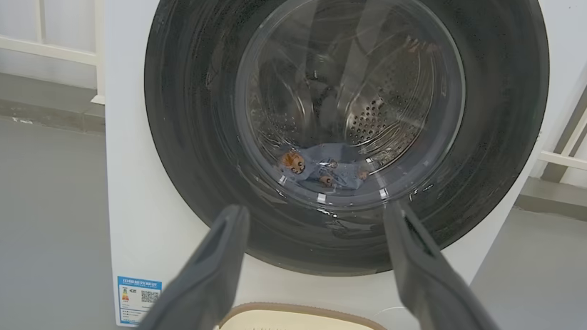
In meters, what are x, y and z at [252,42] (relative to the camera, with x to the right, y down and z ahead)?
(-0.046, -0.138, 0.391)

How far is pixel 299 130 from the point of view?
0.497 m

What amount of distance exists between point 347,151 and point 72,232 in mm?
629

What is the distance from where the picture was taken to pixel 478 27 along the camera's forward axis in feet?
1.157

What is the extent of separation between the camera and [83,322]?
1.989 ft

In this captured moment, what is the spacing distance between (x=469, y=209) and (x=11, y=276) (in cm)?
78.0

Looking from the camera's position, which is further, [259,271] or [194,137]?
[259,271]

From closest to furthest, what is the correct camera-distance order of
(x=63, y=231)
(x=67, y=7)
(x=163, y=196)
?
(x=163, y=196) < (x=63, y=231) < (x=67, y=7)

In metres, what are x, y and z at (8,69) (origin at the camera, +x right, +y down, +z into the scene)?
(-0.901, -0.303, 1.139)

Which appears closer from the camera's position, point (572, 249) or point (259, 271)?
point (259, 271)

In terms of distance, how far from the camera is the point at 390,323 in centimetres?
59.7

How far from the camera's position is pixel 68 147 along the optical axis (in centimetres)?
107.3

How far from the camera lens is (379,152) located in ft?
1.655

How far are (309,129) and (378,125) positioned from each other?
9.9 cm

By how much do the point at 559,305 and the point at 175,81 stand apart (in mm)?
1011

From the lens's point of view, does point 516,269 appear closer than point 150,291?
No

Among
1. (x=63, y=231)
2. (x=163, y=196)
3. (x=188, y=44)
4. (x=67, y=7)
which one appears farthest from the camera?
(x=67, y=7)

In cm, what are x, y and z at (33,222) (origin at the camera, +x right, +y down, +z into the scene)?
(-55.8, 12.4, 79.1)

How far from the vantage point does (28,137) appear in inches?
42.77

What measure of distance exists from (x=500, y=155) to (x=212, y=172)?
35.4 cm

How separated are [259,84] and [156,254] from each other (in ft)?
0.936

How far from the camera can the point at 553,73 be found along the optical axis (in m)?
0.398

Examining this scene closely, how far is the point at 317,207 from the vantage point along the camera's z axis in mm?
483
